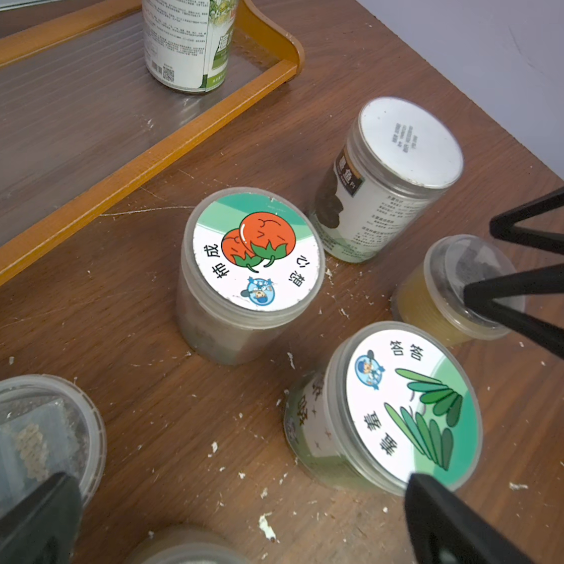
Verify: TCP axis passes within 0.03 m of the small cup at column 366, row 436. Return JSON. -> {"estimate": false}
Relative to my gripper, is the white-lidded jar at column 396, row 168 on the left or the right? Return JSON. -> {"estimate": "right"}
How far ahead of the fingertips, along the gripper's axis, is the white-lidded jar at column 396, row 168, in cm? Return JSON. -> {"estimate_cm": 18.0}
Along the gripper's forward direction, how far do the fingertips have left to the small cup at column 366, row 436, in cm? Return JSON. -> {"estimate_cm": 5.3}
